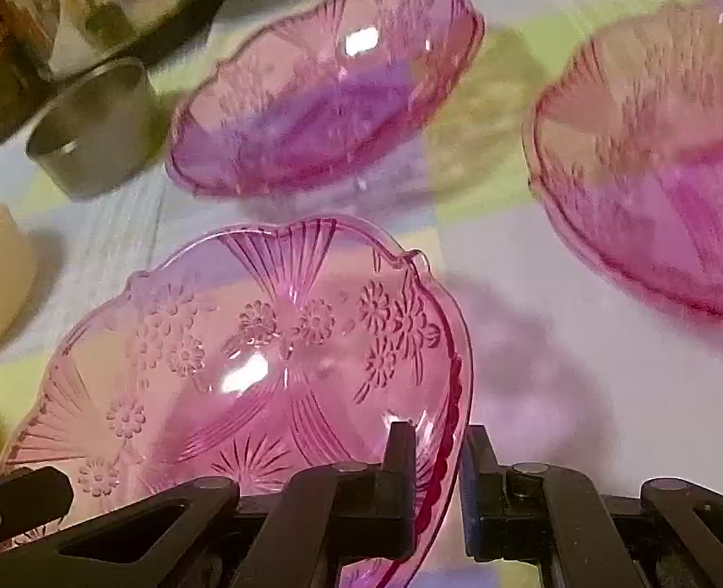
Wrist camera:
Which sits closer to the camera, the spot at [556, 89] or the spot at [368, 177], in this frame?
the spot at [556, 89]
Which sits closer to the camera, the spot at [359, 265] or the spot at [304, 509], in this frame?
the spot at [304, 509]
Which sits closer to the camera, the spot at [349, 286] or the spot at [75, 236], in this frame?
the spot at [349, 286]
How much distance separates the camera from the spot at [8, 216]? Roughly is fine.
39 cm from the camera.
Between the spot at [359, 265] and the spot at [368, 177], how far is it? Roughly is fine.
I get 13 cm.
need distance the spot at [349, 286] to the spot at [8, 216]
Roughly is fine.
I get 32 cm.
